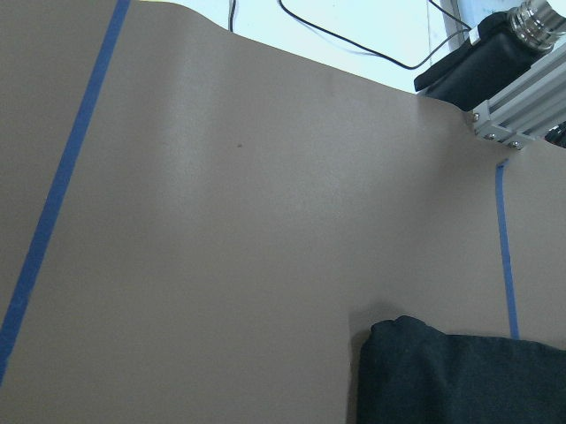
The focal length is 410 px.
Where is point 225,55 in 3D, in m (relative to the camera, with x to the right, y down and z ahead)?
(-0.052, -0.145, 0.373)

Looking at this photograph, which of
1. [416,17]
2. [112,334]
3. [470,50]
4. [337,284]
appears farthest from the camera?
[416,17]

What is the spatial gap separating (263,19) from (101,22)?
0.263 meters

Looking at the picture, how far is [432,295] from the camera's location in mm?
362

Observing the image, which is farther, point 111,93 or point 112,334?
point 111,93

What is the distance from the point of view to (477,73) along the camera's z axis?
432mm

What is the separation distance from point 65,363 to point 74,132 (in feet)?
0.533

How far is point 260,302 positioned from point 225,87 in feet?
0.617

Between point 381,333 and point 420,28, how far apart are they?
0.533 m

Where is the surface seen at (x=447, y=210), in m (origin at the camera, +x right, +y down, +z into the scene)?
(0.159, -0.004, 0.399)

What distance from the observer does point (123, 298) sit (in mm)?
277

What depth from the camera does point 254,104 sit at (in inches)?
14.40

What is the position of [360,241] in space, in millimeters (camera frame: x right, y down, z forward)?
(66, 23, 355)

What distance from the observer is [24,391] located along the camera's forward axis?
9.50 inches

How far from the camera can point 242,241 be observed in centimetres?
31.9

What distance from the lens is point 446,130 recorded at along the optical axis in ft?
1.429

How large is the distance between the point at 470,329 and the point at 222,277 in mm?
224

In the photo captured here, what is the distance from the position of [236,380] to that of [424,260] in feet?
0.641

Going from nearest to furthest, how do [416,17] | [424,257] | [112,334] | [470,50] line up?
1. [112,334]
2. [424,257]
3. [470,50]
4. [416,17]

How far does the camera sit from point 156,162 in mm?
316

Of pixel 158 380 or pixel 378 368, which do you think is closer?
pixel 158 380

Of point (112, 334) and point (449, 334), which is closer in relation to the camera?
point (112, 334)

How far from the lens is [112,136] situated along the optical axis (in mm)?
312
